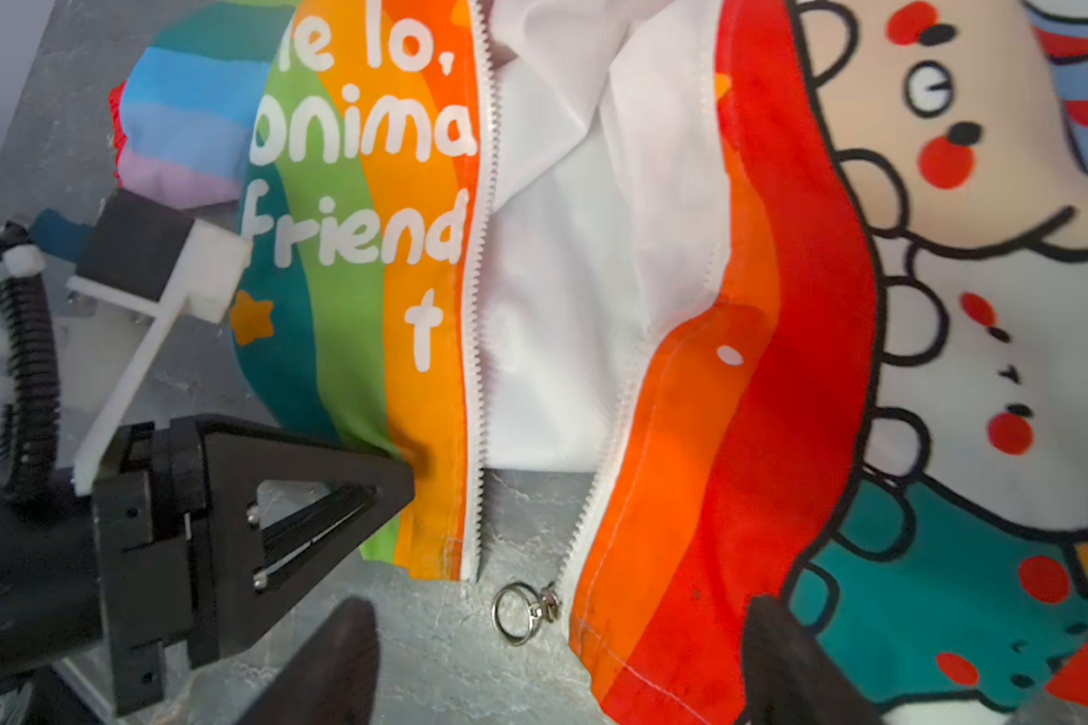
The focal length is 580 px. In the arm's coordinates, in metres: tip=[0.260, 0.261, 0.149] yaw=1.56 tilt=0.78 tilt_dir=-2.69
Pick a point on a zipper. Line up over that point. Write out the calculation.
Zipper: at (476, 247)
Spot straight below the gripper: (688, 528)
Error right in the image ≈ -0.085 m
Error up in the image ≈ 0.102 m
Image right, in the arm's axes = (cos(yaw), sin(yaw)) = (cos(1.56), sin(1.56)) = (0.011, 1.000)
Image up, in the arm's axes = (-sin(yaw), cos(yaw)) = (-1.000, 0.011)
Move = error right * image right + error up * image up = -0.085 * (0.011, 1.000) + 0.102 * (-1.000, 0.011) = (-0.103, -0.084) m
Target = tip + move = (0.260, 0.261) + (-0.103, -0.084) = (0.157, 0.177) m
Length of the move = sqrt((-0.103)^2 + (-0.084)^2) = 0.133 m
Lined up before moving (within 0.02 m)? 0.133 >= 0.02, so no
